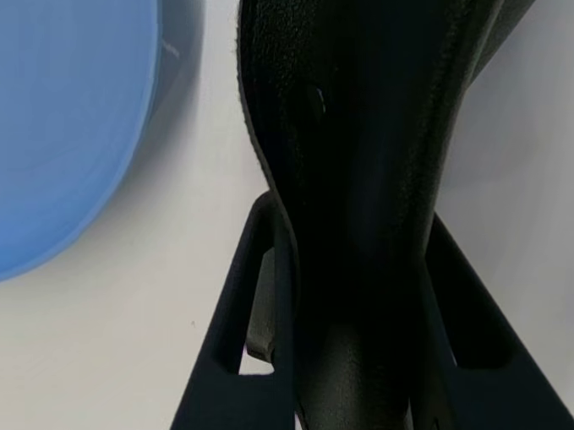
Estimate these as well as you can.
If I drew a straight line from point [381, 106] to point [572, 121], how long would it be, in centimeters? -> That's roughly 12.1 centimeters.
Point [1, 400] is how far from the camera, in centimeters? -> Roughly 25.5 centimeters.
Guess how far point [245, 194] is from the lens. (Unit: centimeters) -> Around 19.7 centimeters.
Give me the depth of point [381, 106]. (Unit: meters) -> 0.076 meters from the camera.
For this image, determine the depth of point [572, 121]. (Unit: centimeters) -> Around 16.8 centimeters.
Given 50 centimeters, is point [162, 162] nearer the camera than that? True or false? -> true
